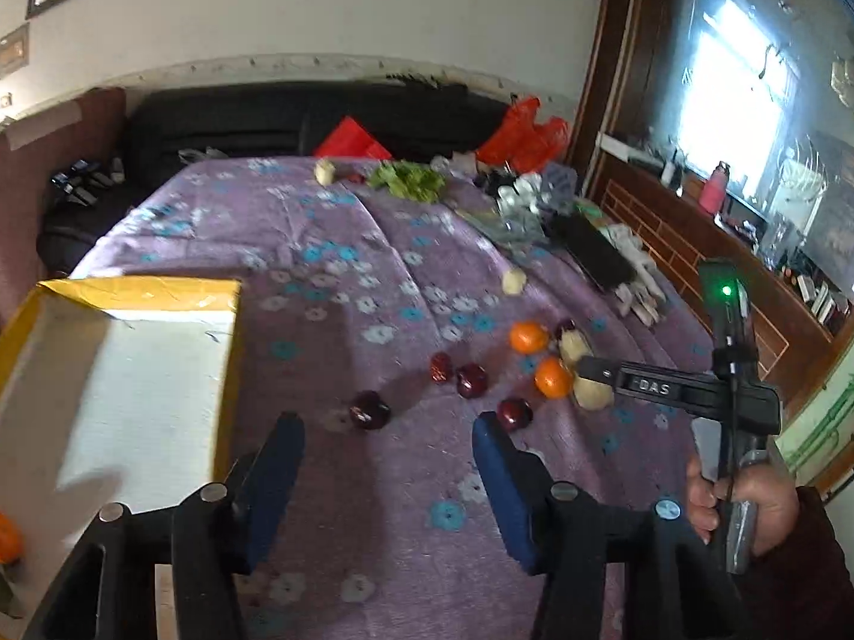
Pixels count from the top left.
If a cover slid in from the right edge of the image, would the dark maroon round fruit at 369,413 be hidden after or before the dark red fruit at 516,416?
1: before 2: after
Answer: 2
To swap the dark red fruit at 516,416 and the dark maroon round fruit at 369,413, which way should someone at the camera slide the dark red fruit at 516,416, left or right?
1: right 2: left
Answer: 2
